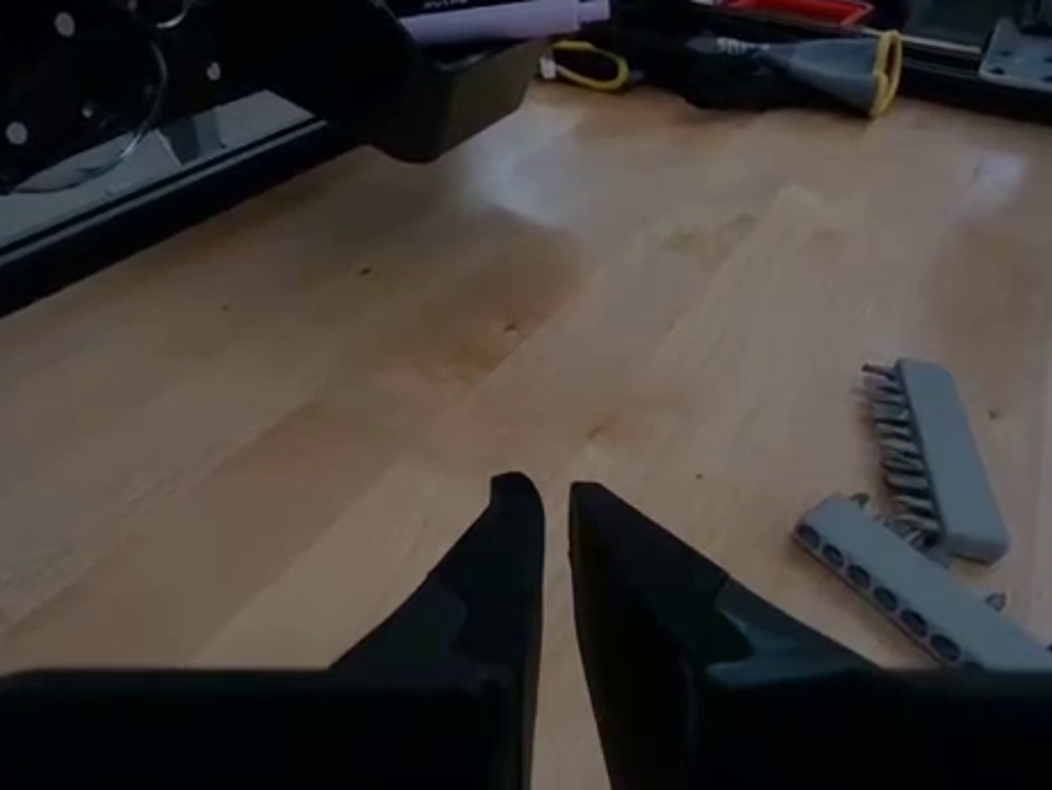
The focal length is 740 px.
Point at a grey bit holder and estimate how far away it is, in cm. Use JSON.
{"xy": [902, 583], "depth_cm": 19.3}
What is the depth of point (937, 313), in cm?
30.9
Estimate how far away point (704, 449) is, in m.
0.24
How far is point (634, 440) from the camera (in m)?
0.24
